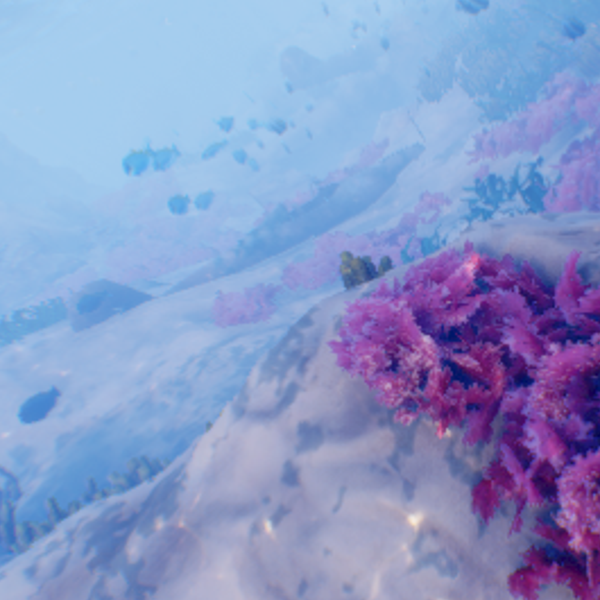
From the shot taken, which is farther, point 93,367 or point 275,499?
point 93,367

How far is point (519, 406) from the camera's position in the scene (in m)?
4.63

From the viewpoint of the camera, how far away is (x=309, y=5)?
69025 mm

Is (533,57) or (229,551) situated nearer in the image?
(229,551)

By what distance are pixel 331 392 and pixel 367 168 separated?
15882 mm

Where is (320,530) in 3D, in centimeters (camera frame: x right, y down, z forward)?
(19, 166, 528)

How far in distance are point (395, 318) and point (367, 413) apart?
900 millimetres

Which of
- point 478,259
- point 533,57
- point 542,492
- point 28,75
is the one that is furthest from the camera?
point 28,75

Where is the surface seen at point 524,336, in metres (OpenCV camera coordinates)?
(1.51, 0.24, 4.63)

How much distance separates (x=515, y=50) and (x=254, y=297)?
11.7m

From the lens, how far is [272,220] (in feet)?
65.0

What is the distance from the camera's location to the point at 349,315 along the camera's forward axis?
498 centimetres

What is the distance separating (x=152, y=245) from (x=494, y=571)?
24.8m

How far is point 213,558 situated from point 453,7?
30.9 m

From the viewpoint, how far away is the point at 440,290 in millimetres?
4956

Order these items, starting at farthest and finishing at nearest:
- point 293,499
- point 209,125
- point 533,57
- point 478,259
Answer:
1. point 209,125
2. point 533,57
3. point 293,499
4. point 478,259

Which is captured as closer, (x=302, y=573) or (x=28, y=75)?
(x=302, y=573)

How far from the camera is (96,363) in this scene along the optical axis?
1711cm

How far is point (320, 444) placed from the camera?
5.53m

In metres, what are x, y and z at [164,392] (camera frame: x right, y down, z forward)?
(-2.47, 1.82, 14.95)

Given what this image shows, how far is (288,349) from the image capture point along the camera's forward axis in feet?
20.2

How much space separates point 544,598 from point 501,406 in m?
1.26

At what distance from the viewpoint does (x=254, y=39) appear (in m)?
72.6
